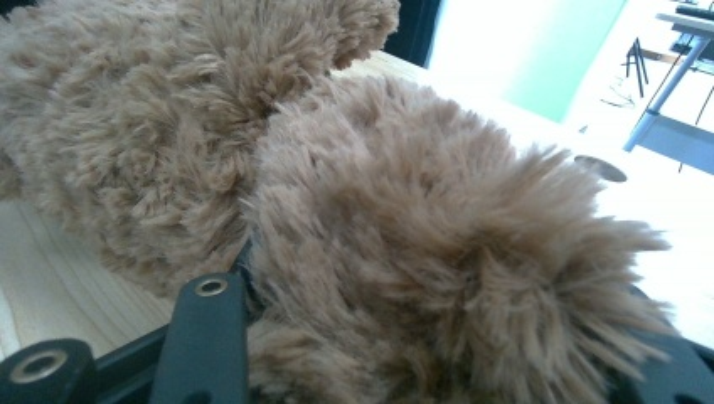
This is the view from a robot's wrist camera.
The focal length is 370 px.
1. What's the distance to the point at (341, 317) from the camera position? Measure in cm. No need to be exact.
Approx. 7 centimeters
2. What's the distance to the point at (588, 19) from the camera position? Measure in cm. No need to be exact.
Approx. 141 centimeters
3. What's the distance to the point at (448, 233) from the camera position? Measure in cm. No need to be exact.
Approx. 7 centimeters
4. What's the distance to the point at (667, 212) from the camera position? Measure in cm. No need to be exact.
Approx. 32 centimeters
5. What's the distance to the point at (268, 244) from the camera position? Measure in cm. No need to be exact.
Approx. 8 centimeters
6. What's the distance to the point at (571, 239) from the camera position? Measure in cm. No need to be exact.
Approx. 7 centimeters
